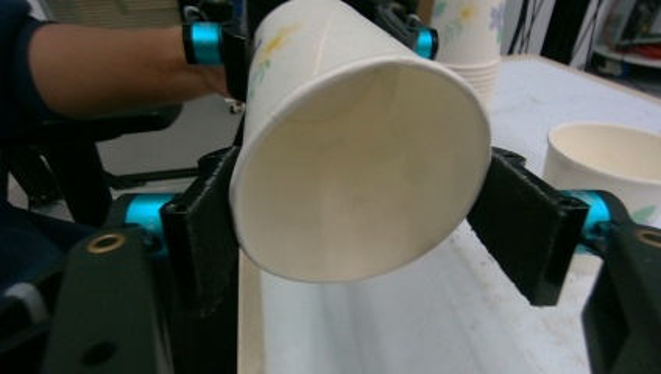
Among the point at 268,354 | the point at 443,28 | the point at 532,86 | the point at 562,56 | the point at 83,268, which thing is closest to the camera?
the point at 83,268

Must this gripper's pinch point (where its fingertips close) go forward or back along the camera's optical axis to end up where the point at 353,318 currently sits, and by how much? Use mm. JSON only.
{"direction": "forward", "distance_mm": 93}

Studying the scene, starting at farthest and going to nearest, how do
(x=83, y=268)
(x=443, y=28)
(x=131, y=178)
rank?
(x=131, y=178) > (x=443, y=28) > (x=83, y=268)

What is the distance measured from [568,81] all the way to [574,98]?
0.075 m

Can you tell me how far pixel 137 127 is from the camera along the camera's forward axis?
1.289 feet

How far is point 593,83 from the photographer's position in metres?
0.497

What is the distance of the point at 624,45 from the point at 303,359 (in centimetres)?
333.4

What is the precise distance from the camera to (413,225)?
0.372 feet

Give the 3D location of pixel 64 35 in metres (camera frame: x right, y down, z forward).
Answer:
(-0.235, -0.134, 0.298)

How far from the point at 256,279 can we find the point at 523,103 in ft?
1.369

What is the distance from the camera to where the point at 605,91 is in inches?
18.60

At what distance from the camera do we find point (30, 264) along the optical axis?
0.263 meters

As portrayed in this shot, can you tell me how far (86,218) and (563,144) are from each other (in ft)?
1.795

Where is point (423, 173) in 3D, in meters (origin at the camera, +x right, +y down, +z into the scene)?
(0.031, -0.004, 0.112)

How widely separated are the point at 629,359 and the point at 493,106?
44.4 centimetres

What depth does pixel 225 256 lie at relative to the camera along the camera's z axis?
8.6 cm

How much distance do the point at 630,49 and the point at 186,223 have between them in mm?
3366

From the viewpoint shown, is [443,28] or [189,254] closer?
[189,254]

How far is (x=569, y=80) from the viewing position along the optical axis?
514 mm

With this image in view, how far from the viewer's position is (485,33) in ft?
0.955

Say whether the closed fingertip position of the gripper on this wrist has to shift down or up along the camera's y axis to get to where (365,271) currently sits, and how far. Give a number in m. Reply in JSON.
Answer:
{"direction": "down", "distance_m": 0.021}

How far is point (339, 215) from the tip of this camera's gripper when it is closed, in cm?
0.9

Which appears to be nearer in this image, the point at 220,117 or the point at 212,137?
the point at 212,137

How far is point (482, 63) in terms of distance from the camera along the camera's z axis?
0.302 meters

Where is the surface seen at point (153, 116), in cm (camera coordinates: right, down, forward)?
(-20.2, -8.1, 38.7)

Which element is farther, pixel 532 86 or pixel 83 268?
pixel 532 86

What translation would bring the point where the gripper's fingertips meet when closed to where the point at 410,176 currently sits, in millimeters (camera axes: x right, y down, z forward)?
(19, -10, 4)
